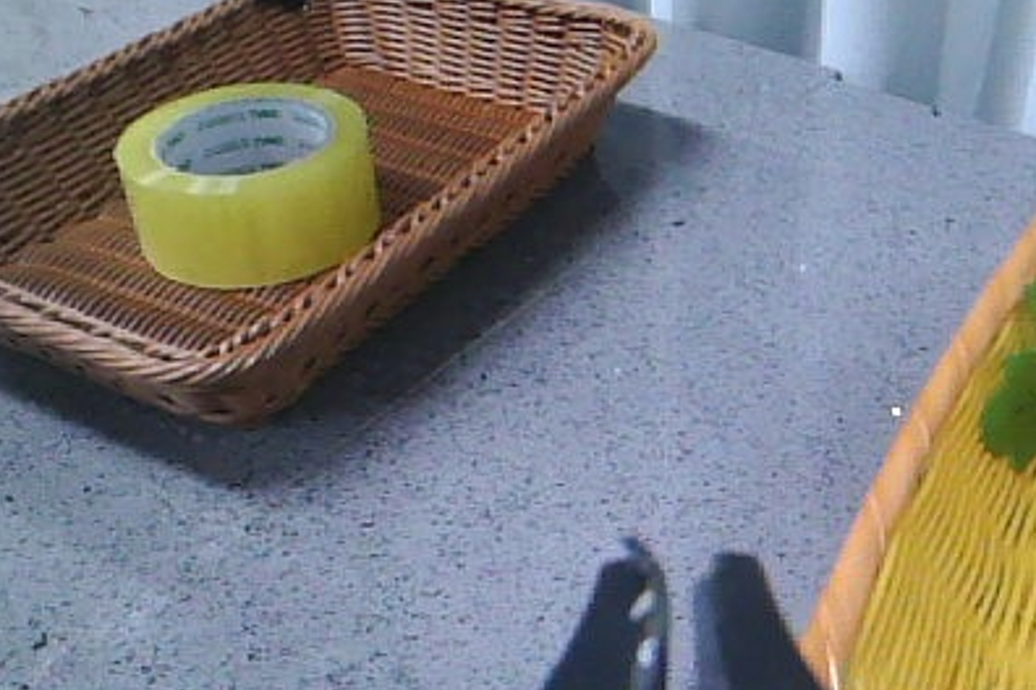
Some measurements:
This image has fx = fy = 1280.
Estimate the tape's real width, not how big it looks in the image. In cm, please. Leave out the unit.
10.5
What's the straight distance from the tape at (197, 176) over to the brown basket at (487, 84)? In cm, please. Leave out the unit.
20.2
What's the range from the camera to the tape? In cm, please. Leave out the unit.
55.6
